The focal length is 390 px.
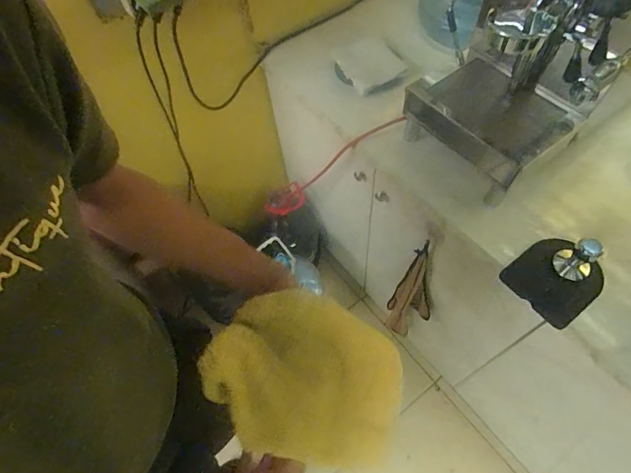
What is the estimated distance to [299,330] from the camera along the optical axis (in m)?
0.478

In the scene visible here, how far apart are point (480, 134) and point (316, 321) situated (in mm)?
476

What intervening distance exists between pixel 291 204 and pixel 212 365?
3.052ft

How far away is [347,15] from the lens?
1070 mm

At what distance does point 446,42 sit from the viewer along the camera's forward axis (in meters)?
0.964

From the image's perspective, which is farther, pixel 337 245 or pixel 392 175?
pixel 337 245

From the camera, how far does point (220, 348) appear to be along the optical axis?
0.442 metres

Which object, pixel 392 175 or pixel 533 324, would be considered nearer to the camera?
pixel 533 324

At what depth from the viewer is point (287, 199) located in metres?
1.322

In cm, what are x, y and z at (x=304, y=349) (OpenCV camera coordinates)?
(-1.4, 13.6, 47.0)

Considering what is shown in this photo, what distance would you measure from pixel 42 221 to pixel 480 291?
0.796m

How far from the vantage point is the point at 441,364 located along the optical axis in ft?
4.247

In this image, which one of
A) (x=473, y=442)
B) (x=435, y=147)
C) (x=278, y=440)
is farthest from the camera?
(x=473, y=442)

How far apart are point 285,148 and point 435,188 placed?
0.598 m

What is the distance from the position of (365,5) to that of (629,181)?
2.613ft

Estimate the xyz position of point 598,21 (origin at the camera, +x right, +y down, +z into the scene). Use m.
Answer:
(0.408, -0.311, 0.564)

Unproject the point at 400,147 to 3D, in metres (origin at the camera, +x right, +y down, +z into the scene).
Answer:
(0.191, -0.199, 0.875)

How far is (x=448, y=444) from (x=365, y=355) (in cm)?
111.9

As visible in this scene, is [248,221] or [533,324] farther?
[248,221]

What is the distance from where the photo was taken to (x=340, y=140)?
0.911 meters

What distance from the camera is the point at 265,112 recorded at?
1175mm

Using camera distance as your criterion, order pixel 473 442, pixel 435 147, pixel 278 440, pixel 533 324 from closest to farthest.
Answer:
pixel 278 440 → pixel 533 324 → pixel 435 147 → pixel 473 442

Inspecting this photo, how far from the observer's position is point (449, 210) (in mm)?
798
